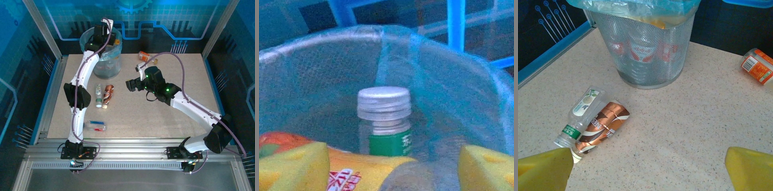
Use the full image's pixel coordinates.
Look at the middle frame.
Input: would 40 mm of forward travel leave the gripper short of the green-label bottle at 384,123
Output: yes
